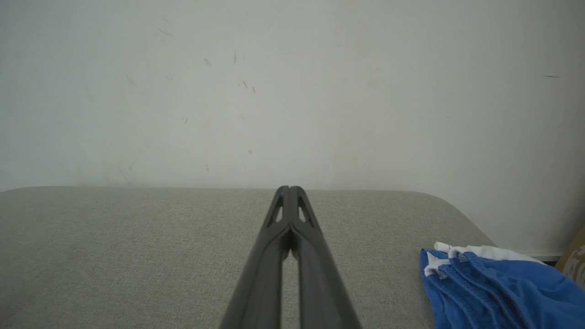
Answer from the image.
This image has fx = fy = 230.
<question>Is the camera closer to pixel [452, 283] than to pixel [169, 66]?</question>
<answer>yes</answer>
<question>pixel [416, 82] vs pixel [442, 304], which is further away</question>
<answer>pixel [416, 82]</answer>
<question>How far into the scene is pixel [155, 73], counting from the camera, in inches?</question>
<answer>19.6 inches</answer>
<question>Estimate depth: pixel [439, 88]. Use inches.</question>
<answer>18.6 inches</answer>
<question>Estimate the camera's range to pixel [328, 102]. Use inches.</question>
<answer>19.7 inches</answer>
